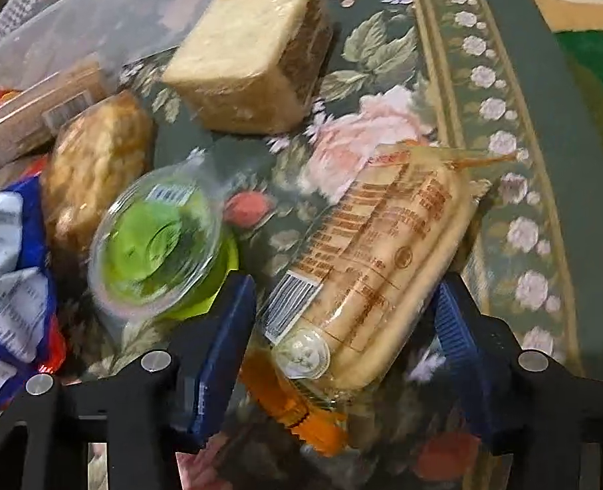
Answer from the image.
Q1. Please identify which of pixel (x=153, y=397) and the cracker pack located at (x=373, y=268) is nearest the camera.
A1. Pixel (x=153, y=397) is closest.

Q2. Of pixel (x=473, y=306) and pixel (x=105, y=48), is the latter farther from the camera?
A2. Yes.

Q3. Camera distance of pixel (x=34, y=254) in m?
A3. 0.151 m, roughly.

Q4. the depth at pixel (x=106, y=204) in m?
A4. Roughly 0.156 m.

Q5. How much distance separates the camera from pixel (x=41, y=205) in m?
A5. It's roughly 0.149 m from the lens.

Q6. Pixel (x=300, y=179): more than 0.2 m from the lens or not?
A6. No.

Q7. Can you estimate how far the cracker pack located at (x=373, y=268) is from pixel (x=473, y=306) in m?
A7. Somewhere around 0.027 m.

